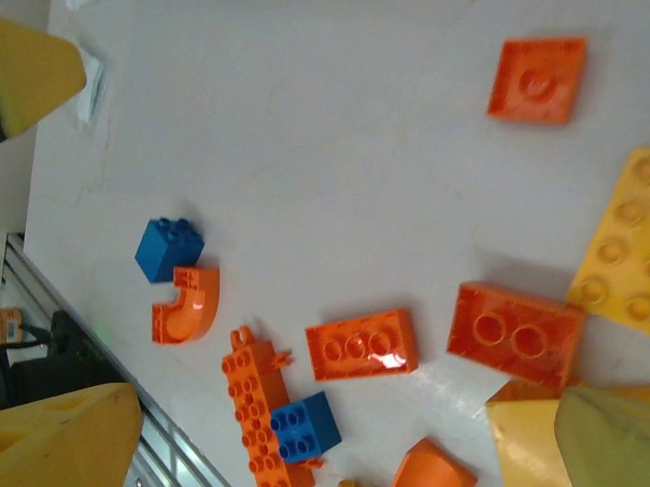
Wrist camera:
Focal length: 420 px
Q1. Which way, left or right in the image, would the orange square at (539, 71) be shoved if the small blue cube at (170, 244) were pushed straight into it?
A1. right

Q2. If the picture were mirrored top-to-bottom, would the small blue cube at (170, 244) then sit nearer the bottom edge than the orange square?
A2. no

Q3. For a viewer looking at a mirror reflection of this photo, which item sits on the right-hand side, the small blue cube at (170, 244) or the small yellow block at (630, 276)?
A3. the small blue cube

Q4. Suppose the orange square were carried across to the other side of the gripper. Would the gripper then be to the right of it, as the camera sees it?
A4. yes

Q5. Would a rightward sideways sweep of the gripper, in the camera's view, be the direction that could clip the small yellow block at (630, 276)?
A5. yes

